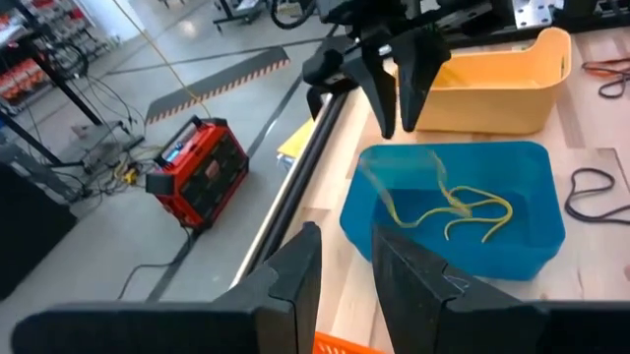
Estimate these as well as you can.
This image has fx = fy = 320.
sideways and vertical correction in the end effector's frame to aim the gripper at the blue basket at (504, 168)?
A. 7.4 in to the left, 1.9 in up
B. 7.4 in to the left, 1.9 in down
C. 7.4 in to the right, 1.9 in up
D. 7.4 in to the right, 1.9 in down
D.

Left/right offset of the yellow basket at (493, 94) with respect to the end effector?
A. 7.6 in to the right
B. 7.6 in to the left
A.

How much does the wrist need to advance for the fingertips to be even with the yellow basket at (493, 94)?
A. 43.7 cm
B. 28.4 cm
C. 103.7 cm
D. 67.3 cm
B.

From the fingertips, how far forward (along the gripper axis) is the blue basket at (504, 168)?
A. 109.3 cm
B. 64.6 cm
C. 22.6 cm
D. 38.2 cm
C.

